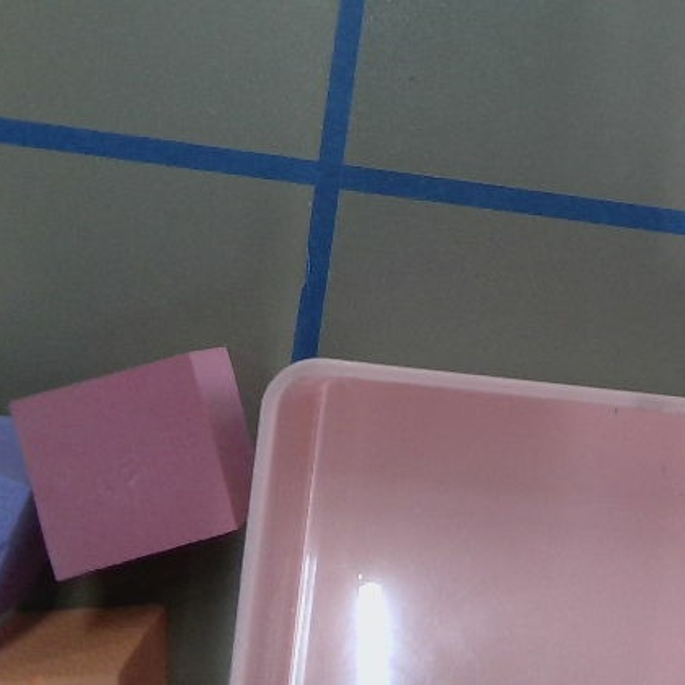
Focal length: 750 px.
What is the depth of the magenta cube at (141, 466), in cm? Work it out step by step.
Physical span: about 5.9 cm
Edges: (116, 374), (165, 550)
Span in the image = sqrt((165 - 116)^2 + (550 - 374)^2) = 183 px
Depth = focal length * physical span / span in the image = 750 * 5.9 / 183 = 24.2 cm
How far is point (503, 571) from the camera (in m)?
0.306
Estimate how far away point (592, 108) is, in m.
0.311
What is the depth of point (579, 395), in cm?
21.1
